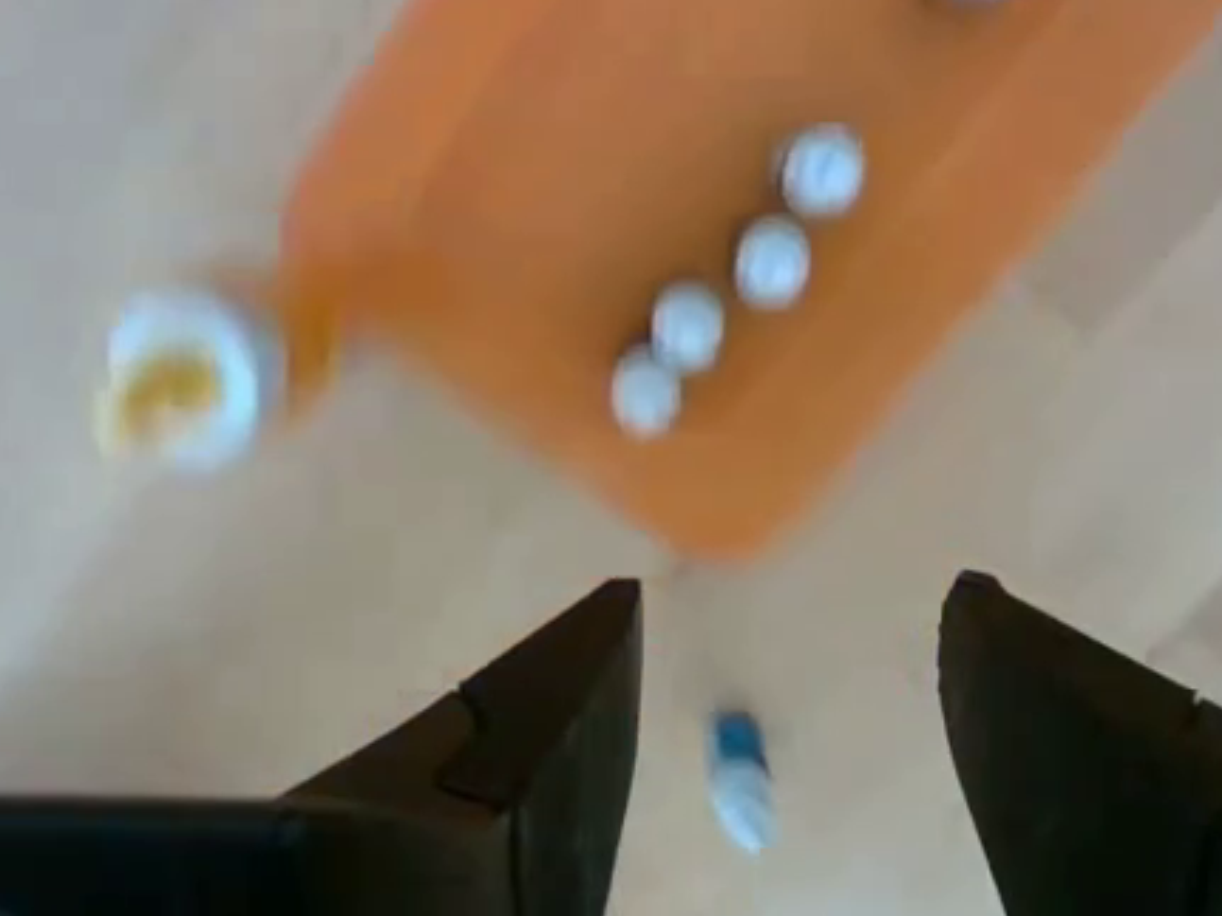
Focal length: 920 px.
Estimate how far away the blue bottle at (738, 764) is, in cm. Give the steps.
Actual size ≈ 4.3 cm
Opposite edges: (733, 711), (746, 850)
Size in pixels = √((746 - 733)² + (850 - 711)²) = 140 px
Depth = focal length × actual size / size in pixels = 920 × 4.3 / 140 = 28.3 cm
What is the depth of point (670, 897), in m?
0.325
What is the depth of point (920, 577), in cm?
28.8
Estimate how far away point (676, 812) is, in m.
0.313
